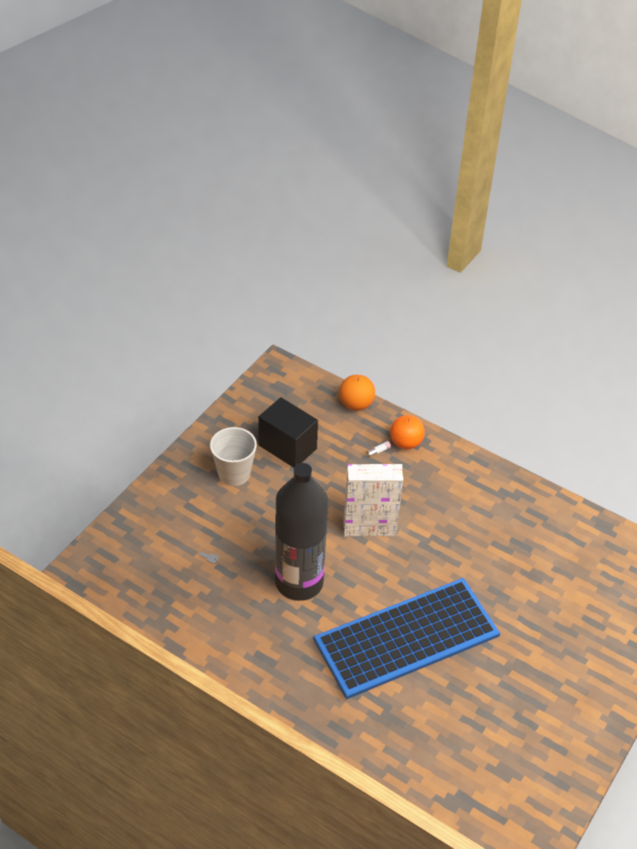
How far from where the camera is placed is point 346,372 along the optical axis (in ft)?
11.51

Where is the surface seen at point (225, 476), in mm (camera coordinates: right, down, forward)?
(-178, 99, 2380)

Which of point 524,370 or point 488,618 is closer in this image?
point 488,618

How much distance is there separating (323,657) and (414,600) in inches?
7.75

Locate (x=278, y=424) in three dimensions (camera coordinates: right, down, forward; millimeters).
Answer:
(-77, 1, 2396)

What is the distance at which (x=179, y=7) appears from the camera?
4815mm

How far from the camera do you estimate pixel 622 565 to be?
230.3 centimetres

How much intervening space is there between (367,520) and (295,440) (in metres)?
0.21

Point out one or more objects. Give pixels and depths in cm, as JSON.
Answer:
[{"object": "bottle", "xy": [300, 536], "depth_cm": 208.8}, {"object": "keyboard", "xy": [405, 637], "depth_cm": 216.5}]

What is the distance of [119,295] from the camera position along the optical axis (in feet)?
12.13

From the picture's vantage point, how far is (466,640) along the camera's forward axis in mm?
2165

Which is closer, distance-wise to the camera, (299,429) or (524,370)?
(299,429)

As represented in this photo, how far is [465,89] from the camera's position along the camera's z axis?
449.4 cm

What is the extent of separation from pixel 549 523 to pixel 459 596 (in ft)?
0.86

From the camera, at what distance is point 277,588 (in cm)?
224.3

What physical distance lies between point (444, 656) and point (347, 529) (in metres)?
0.31

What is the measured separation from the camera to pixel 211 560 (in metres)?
2.28

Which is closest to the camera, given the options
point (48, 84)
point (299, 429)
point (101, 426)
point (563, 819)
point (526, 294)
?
point (563, 819)
